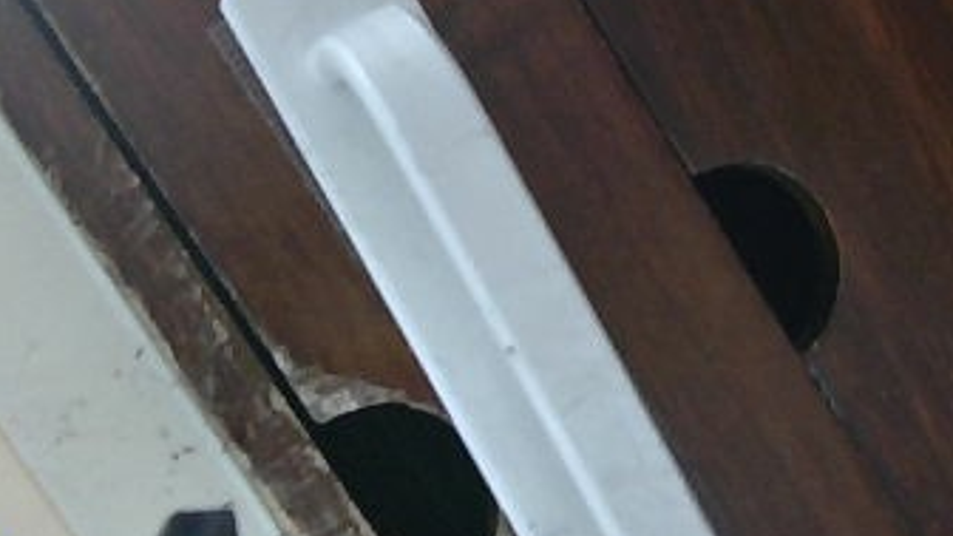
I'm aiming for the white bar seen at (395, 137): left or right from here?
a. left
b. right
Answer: a. left
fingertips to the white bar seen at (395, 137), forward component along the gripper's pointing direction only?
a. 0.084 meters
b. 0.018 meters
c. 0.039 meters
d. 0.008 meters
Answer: c. 0.039 meters
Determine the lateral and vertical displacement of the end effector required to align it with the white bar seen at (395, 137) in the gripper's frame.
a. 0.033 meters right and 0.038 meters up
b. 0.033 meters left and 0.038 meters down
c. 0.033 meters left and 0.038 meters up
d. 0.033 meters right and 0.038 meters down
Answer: c. 0.033 meters left and 0.038 meters up
